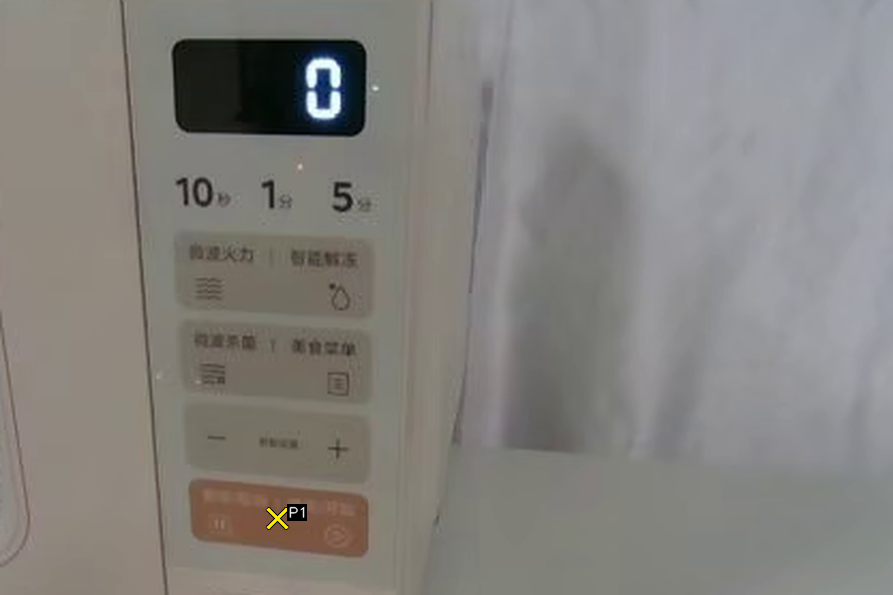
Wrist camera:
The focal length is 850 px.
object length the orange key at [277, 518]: 5.8 cm
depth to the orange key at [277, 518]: 27.2 cm
